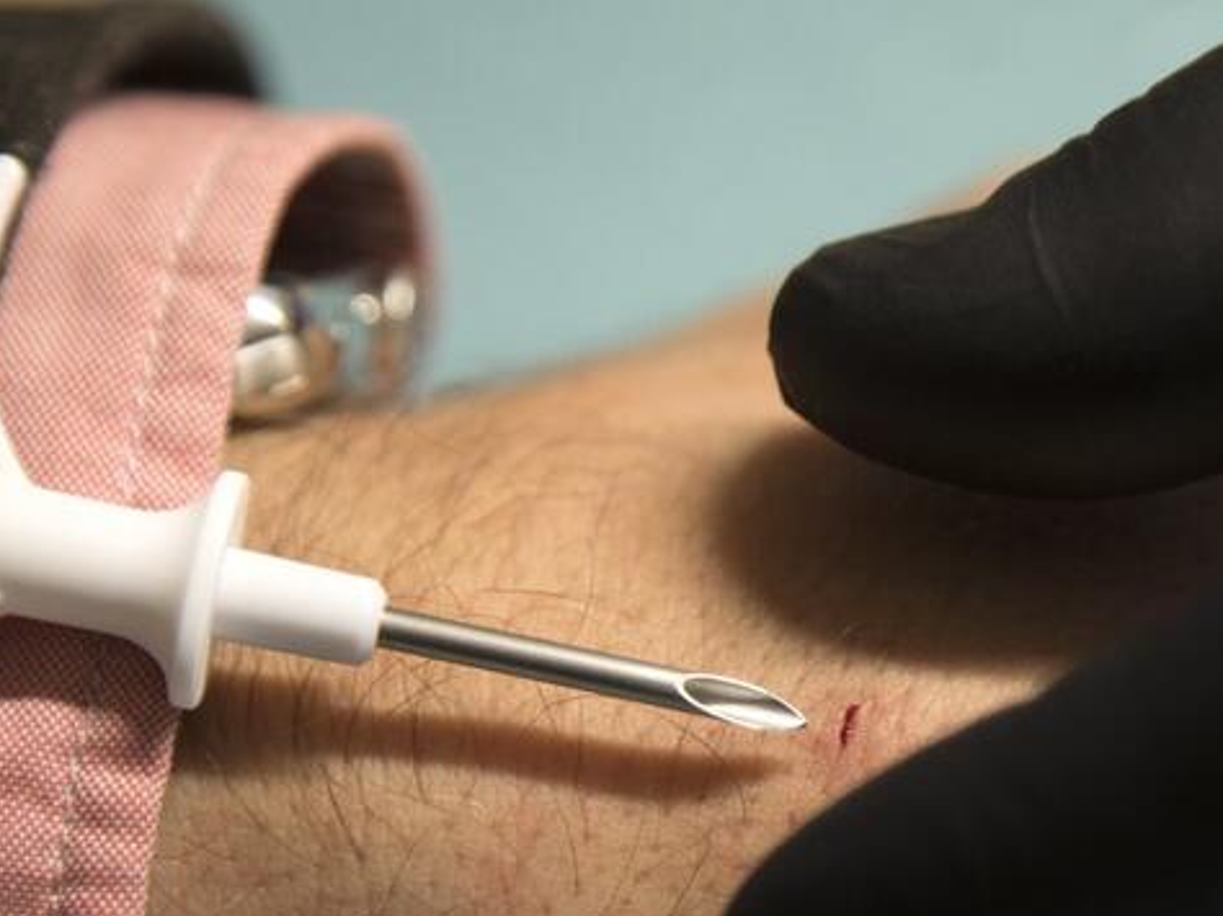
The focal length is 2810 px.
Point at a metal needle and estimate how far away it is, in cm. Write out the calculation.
Position in the image: (586, 672)
Edge pixels: (385, 625), (803, 718)
Size in the image = √((803 - 385)² + (718 - 625)²) = 428 px
Real size ≈ 2.9 cm
Distance from the camera = focal length · real size / size in the image = 2810 · 2.9 / 428 = 19.0 cm
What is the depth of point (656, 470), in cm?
22.4
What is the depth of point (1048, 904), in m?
0.170
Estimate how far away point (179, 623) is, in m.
0.191
